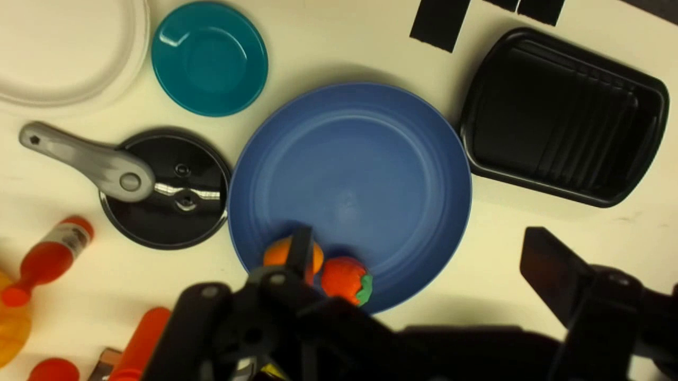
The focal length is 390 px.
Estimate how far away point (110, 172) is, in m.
0.346
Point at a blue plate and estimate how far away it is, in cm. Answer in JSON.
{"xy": [349, 174], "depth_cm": 41.1}
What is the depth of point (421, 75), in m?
0.405
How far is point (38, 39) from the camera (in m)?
0.323
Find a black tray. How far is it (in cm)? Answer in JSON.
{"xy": [561, 116], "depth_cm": 44.6}
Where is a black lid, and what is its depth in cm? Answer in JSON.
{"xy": [164, 211], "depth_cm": 37.6}
